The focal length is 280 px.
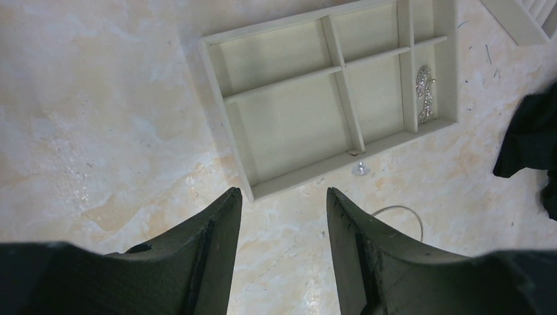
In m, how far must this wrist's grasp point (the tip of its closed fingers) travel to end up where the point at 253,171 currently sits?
0.112

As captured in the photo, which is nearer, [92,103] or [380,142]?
[92,103]

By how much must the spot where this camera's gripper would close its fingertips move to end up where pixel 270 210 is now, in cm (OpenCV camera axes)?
(-1.2, 3.2, 12.8)

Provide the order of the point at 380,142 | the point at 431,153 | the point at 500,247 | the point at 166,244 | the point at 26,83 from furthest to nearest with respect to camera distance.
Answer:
the point at 500,247 > the point at 431,153 > the point at 380,142 > the point at 26,83 > the point at 166,244

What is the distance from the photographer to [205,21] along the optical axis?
0.215m

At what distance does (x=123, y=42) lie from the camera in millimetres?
201

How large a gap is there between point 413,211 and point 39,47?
0.382m

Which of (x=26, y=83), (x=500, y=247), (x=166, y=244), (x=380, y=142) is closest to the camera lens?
(x=166, y=244)

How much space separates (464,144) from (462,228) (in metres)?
0.123

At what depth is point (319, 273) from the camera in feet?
1.050

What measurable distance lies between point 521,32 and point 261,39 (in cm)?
28.5

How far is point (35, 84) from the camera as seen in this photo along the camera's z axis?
0.192 meters

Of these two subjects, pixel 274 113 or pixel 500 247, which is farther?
pixel 500 247

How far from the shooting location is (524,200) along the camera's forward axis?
0.410m

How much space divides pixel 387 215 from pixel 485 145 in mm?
157

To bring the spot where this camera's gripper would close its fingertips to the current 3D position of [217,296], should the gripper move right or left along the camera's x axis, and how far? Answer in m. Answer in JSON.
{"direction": "left", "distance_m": 0.022}

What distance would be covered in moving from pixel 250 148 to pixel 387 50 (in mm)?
161

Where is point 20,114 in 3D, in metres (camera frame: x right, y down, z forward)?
(-0.181, -0.030, 0.193)

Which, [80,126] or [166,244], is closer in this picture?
[166,244]

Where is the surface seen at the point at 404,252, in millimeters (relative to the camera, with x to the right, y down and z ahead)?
(29, 23, 67)

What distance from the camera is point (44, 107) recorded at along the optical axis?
0.197 m

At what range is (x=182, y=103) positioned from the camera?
0.225m

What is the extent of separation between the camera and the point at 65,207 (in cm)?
21.8

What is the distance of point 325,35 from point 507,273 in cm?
24.4

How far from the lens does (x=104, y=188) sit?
0.223 m

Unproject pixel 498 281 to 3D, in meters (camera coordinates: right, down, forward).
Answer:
(0.026, 0.015, 0.034)

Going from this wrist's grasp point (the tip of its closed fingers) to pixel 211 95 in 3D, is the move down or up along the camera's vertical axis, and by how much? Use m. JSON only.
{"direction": "up", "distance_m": 0.070}
